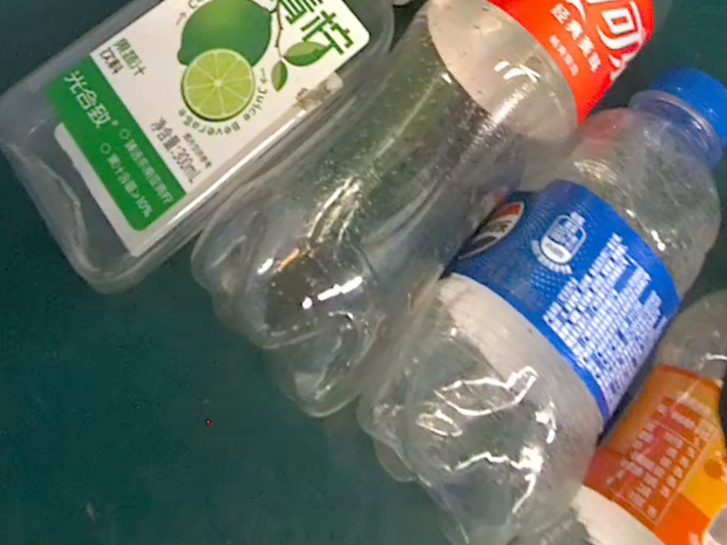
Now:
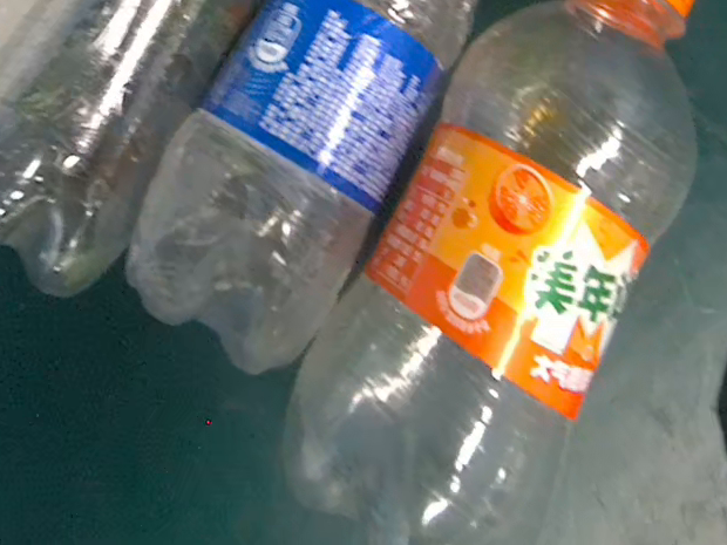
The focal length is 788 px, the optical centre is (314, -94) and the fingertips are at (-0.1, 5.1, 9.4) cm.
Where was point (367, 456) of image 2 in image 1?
out of view
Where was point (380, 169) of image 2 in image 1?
[622, 392]
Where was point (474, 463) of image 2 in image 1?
out of view
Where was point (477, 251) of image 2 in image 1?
out of view
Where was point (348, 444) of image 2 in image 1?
out of view
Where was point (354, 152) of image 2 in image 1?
[614, 371]
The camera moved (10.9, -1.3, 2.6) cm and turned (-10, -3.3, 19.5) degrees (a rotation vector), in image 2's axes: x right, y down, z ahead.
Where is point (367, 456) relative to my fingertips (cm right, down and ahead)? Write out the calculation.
Same point in image 1: out of view, so can't triangulate
Depth by eye ≈ 16.6 cm
Right of the camera ≈ 1.1 cm
Down from the camera ≈ 10.8 cm
Offset = (right, down, depth) − fingertips = (1.1, 10.8, 16.6) − (-0.1, 5.1, 9.4) = (1.2, 5.7, 7.2) cm
Is that point where the fingertips would close? no
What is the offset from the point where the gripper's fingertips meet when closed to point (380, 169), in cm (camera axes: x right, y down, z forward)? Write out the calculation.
Same point in image 1: (622, 392)
Lens distortion: small
Corrected for the turn = (622, 392) rotated by (10, 3.3, -19.5) degrees = (767, 105)
Shift in x = 767 − 380 = 387 px
Pixels from centre = 767 − 314 = 453 px
Depth = (focal length × move right − pixels from centre × move ahead) ÷ shift = (788 × 10.9 − 453 × 2.6) ÷ 387 = (8589.2 − 1177.8) ÷ 387 = 7411.4 ÷ 387 = 19.2 cm
Right of the camera ≈ 1.6 cm
Down from the camera ≈ 5.9 cm
Offset = (right, down, depth) − fingertips = (1.6, 5.9, 19.2) − (-0.1, 5.1, 9.4) = (1.7, 0.8, 9.8) cm
Is that point where the fingertips would close? no
